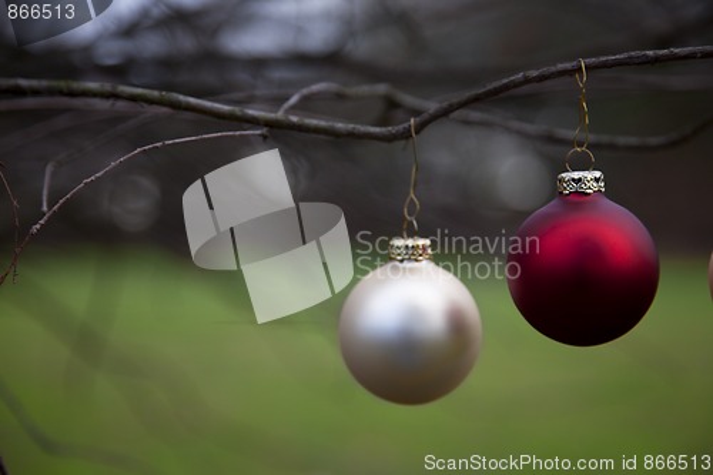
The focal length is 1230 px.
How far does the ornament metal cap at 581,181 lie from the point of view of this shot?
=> 55.8 cm from the camera.
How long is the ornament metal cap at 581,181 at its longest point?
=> It measures roughly 2.1 cm.
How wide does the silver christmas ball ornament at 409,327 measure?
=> About 6.1 cm, judging by the image.
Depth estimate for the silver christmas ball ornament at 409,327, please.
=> I'd estimate 52.7 cm.
